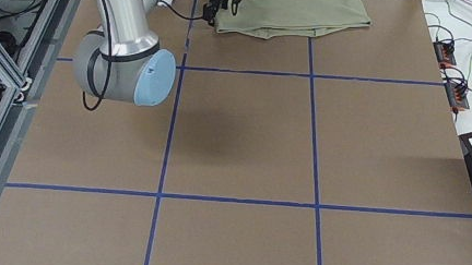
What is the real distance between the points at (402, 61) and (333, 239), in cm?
61.3
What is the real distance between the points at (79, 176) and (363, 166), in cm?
74.6
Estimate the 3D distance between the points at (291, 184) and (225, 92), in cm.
33.4
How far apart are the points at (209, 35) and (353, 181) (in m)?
0.64
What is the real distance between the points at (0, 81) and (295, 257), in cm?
178.4
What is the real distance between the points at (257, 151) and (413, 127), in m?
0.45
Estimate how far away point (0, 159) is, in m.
2.02
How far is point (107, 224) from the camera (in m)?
0.98
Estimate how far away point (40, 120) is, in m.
1.14
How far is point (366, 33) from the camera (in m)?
1.34
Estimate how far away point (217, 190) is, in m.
1.03
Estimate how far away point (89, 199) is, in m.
1.01
